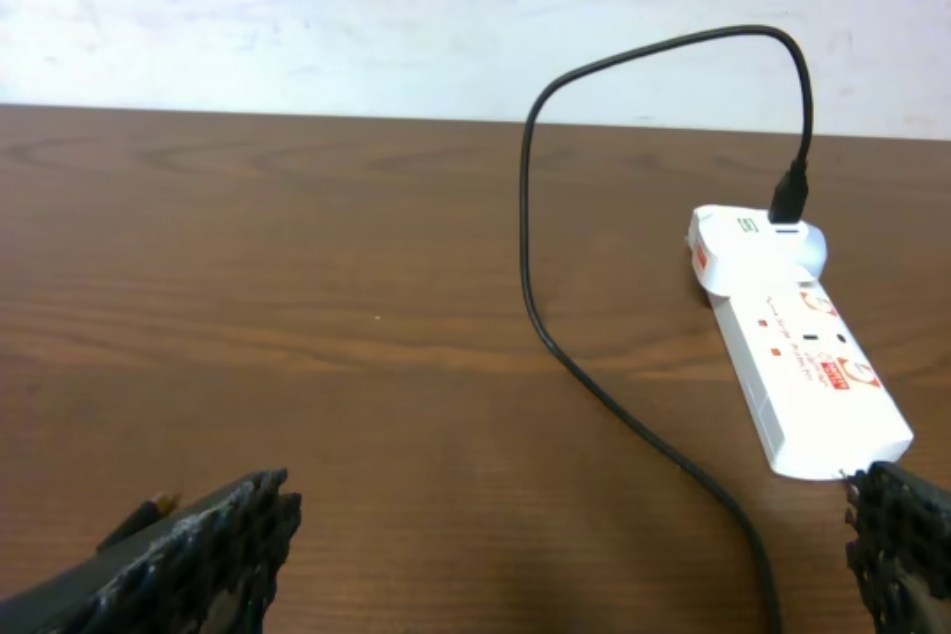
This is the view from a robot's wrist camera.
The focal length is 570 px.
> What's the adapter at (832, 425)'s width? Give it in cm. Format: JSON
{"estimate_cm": 5.6}
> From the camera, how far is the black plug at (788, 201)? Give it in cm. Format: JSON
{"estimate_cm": 30.7}
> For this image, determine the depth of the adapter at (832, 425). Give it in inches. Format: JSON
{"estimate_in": 9.4}
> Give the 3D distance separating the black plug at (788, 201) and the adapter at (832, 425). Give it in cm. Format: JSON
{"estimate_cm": 12.8}
